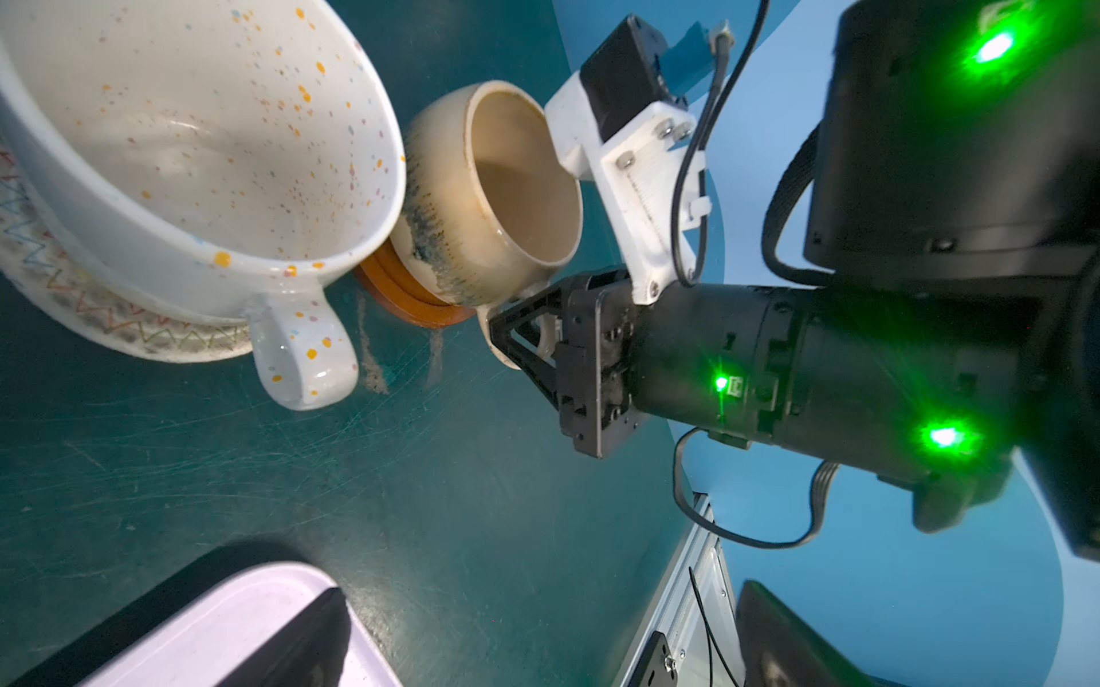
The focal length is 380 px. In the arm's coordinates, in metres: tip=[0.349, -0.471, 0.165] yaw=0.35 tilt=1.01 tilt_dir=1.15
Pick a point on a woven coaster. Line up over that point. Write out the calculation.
Woven coaster: at (119, 325)
Spot straight below the gripper: (318, 531)
Gap right in the picture ≈ -0.078 m
Gap up in the picture ≈ 0.080 m
Picture right, in the arm's axes = (cos(yaw), sin(yaw)) = (cos(0.35), sin(0.35)) = (0.939, 0.343)
Picture up, in the arm's axes = (-sin(yaw), cos(yaw)) = (-0.343, 0.939)
Move = gap right × picture right + gap up × picture up = -0.078 × (0.939, 0.343) + 0.080 × (-0.343, 0.939) = (-0.101, 0.048) m
Goal = tip + move = (0.349, -0.471) + (-0.101, 0.048) = (0.248, -0.423) m
Distance to move = √((-0.101)² + 0.048²) = 0.112 m
Lined up already (within 0.02 m)? 0.112 ≥ 0.02, so no
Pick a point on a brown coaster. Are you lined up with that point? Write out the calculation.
Brown coaster: at (410, 307)
Spot straight below the gripper: (318, 531)
Gap right in the picture ≈ 0.035 m
Gap up in the picture ≈ 0.115 m
Picture right, in the arm's axes = (cos(yaw), sin(yaw)) = (cos(0.35), sin(0.35)) = (0.939, 0.343)
Picture up, in the arm's axes = (-sin(yaw), cos(yaw)) = (-0.343, 0.939)
Move = gap right × picture right + gap up × picture up = 0.035 × (0.939, 0.343) + 0.115 × (-0.343, 0.939) = (-0.007, 0.120) m
Goal = tip + move = (0.349, -0.471) + (-0.007, 0.120) = (0.342, -0.351) m
Distance to move = √((-0.007)² + 0.120²) = 0.120 m
Lined up (within 0.02 m)? 0.120 ≥ 0.02, so no
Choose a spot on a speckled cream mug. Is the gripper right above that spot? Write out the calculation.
Speckled cream mug: at (197, 137)
Spot straight below the gripper: (318, 531)
Gap right in the picture ≈ -0.066 m
Gap up in the picture ≈ 0.160 m
Picture right, in the arm's axes = (cos(yaw), sin(yaw)) = (cos(0.35), sin(0.35)) = (0.939, 0.343)
Picture up, in the arm's axes = (-sin(yaw), cos(yaw)) = (-0.343, 0.939)
Move = gap right × picture right + gap up × picture up = -0.066 × (0.939, 0.343) + 0.160 × (-0.343, 0.939) = (-0.117, 0.128) m
Goal = tip + move = (0.349, -0.471) + (-0.117, 0.128) = (0.232, -0.343) m
Distance to move = √((-0.117)² + 0.128²) = 0.173 m
Lined up (within 0.02 m)? 0.173 ≥ 0.02, so no
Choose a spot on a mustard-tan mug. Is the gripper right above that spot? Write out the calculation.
Mustard-tan mug: at (440, 238)
Spot straight below the gripper: (318, 531)
Gap right in the picture ≈ 0.017 m
Gap up in the picture ≈ 0.128 m
Picture right, in the arm's axes = (cos(yaw), sin(yaw)) = (cos(0.35), sin(0.35)) = (0.939, 0.343)
Picture up, in the arm's axes = (-sin(yaw), cos(yaw)) = (-0.343, 0.939)
Move = gap right × picture right + gap up × picture up = 0.017 × (0.939, 0.343) + 0.128 × (-0.343, 0.939) = (-0.028, 0.126) m
Goal = tip + move = (0.349, -0.471) + (-0.028, 0.126) = (0.321, -0.345) m
Distance to move = √((-0.028)² + 0.126²) = 0.129 m
Lined up (within 0.02 m)? 0.129 ≥ 0.02, so no
